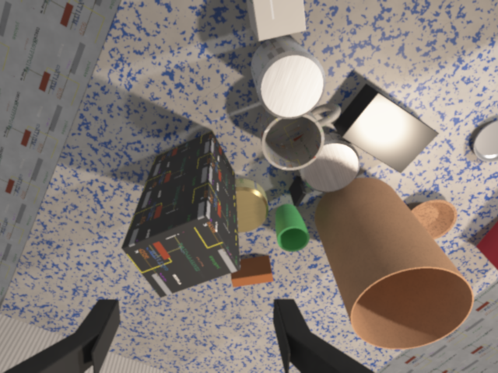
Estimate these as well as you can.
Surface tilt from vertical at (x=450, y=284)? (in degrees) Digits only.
0

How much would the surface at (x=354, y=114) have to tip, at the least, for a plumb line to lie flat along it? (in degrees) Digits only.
1

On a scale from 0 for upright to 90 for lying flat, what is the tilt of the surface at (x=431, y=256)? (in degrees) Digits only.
0

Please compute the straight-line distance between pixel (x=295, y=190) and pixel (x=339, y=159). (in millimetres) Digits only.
80

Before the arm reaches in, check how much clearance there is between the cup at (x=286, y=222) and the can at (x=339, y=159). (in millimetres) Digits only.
47

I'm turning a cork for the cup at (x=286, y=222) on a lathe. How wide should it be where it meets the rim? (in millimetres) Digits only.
41

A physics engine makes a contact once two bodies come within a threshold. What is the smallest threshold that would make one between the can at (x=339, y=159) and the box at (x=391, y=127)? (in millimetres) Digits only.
5

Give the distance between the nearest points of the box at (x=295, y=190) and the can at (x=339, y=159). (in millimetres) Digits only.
4

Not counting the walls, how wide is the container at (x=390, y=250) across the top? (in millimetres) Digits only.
136

